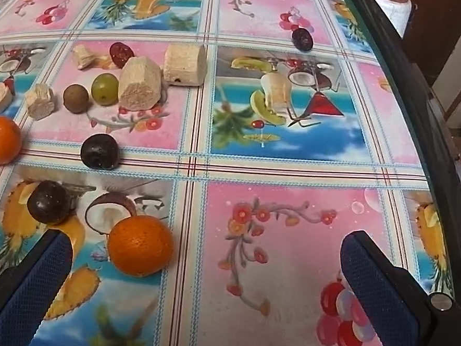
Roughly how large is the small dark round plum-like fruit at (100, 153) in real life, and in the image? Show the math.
Physical size ≈ 2.3 cm
Edges: (100, 133), (100, 169)
Apparent size = 169 - 133 = 36 px
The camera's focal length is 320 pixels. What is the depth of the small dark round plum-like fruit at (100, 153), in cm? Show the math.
Depth = focal length · physical size / apparent size = 320 · 2.3 / 36 = 20.4 cm
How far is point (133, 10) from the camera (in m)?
0.34
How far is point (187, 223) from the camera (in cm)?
18.8
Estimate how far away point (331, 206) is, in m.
0.20
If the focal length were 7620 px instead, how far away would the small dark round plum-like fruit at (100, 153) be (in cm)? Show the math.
Depth = focal length · physical size / apparent size = 7620 · 2.3 / 36 = 486.8 cm
